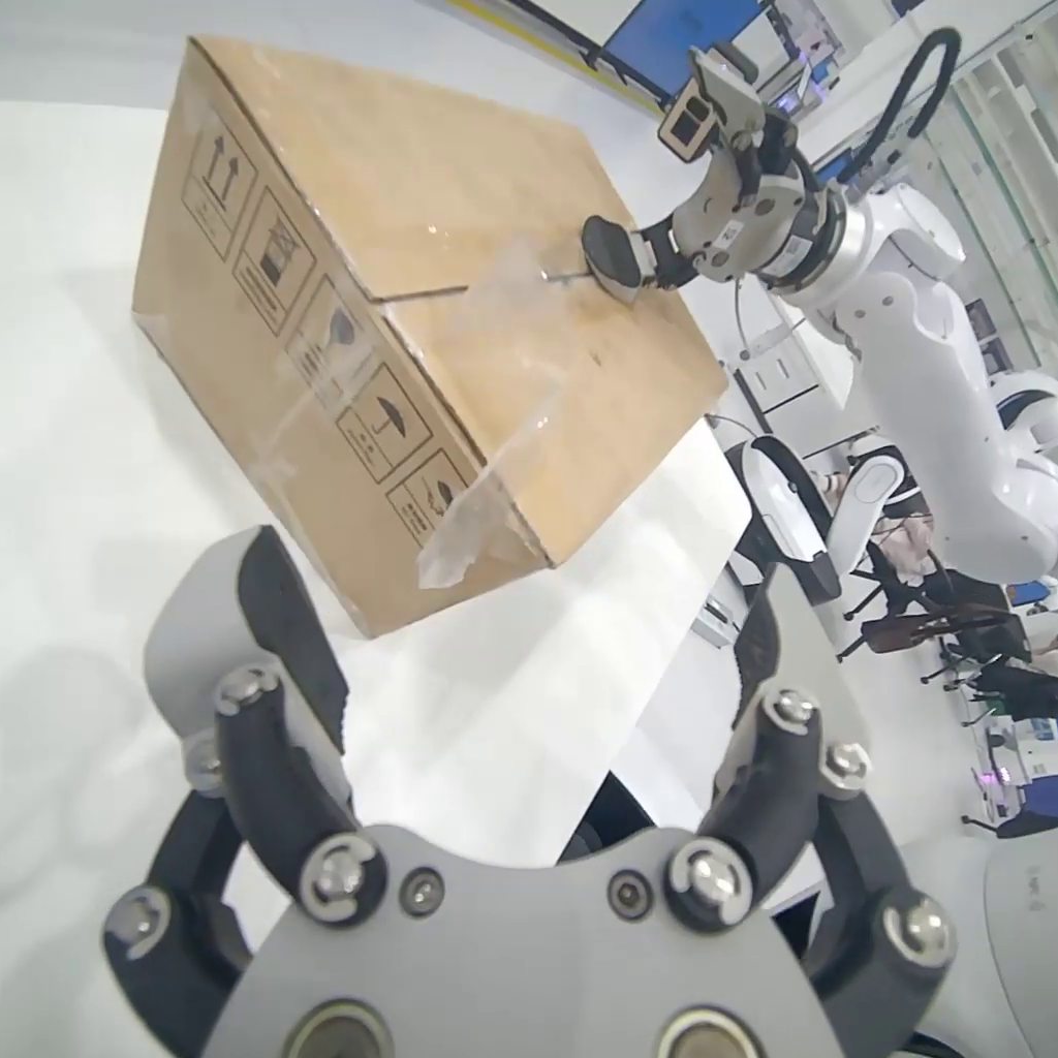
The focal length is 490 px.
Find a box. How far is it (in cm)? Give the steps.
Pixel: (428, 240)
Edges: (224, 39), (584, 544)
Apparent size = sqrt((584 - 224)**2 + (544 - 39)**2) = 620 px
Real size ~ 23.4 cm
Depth = focal length * real size / apparent size = 490 * 23.4 / 620 = 18.5 cm
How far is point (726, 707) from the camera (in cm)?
176.8
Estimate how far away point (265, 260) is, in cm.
19.1
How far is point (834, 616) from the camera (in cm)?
275.5
